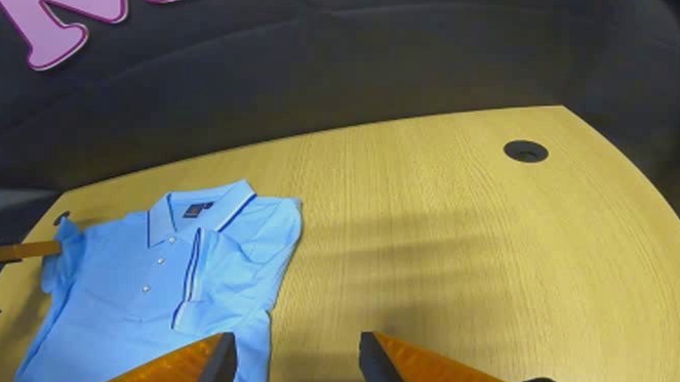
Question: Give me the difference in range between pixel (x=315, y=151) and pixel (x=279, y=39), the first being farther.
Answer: 11.8 centimetres

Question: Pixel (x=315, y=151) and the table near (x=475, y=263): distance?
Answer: 30.6 centimetres

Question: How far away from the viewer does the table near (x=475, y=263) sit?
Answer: 26.4 centimetres

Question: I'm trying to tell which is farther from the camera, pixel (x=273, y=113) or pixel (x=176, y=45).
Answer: pixel (x=273, y=113)

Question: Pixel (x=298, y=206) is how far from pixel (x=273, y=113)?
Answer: 21.3 centimetres

